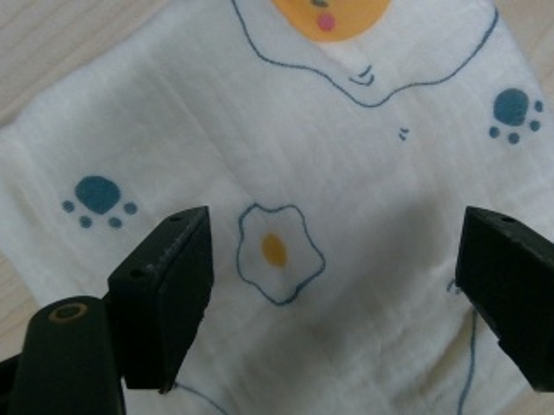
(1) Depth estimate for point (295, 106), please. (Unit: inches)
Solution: That's 4 inches.
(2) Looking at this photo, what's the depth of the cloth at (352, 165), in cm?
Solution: Its depth is about 11 centimeters.
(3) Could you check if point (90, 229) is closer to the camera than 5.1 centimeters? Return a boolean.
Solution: false
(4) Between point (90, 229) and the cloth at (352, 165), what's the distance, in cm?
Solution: That's roughly 7 centimeters.
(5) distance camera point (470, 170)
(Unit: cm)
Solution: Point (470, 170) sits about 10 centimeters away.
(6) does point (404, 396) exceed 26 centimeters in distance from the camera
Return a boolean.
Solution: false
